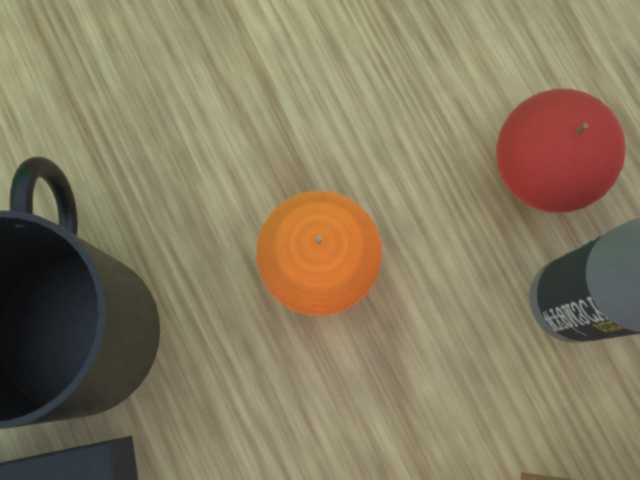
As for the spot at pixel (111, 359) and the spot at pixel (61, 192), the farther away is the spot at pixel (61, 192).
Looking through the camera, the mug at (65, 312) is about 40.9 centimetres away.
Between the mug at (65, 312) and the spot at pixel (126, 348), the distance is 8.2 centimetres.
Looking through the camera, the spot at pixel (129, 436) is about 39.4 centimetres away.
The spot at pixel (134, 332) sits 35.5 centimetres from the camera.
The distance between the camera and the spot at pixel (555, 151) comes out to 36.8 centimetres.
